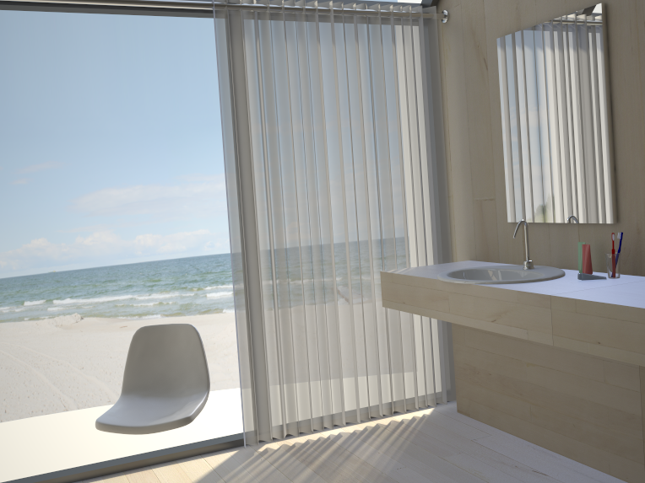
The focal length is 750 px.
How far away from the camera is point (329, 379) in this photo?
143 inches

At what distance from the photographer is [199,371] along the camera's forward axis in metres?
3.08

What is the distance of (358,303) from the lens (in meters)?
3.71

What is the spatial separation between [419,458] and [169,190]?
1080 cm

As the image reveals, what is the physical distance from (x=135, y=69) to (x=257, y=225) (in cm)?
1061

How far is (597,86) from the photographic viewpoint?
2.95 meters

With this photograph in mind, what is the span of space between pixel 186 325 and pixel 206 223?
10.6 m

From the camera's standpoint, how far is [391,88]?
3.76m

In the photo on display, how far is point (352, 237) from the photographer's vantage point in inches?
145

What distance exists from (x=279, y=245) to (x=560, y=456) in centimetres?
154

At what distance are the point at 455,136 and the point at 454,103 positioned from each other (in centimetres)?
17

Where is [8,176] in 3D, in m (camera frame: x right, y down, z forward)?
(-5.28, -1.10, 12.60)

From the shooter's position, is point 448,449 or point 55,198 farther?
point 55,198

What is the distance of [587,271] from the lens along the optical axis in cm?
292

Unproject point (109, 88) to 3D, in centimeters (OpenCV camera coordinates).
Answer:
(-375, -269, 1308)

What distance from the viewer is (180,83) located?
527 inches

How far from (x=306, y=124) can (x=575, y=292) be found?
156 cm

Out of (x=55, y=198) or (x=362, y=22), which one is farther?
(x=55, y=198)

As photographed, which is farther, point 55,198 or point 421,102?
point 55,198

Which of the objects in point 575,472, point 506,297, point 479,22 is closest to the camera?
point 506,297

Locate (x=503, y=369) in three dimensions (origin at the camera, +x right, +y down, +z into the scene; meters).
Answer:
(0.84, 0.60, 3.50)

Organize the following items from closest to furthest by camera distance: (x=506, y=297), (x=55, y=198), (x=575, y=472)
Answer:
(x=506, y=297), (x=575, y=472), (x=55, y=198)

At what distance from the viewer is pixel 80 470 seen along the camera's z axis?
3310mm
